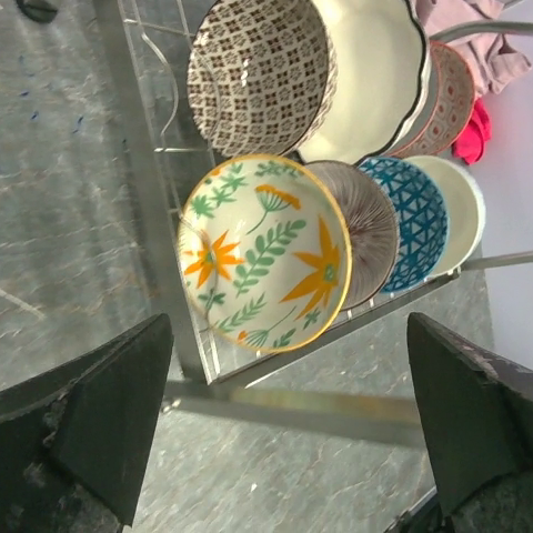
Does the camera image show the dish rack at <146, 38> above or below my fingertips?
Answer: In the camera image, the dish rack at <146, 38> is above the fingertips.
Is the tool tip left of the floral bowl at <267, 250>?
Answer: No.
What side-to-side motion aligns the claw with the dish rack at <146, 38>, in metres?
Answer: Looks like 0.110 m to the left.
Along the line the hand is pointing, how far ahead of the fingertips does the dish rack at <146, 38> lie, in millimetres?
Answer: 269 mm from the fingertips.
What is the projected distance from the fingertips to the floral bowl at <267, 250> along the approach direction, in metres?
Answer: The floral bowl at <267, 250>: 0.115 m.
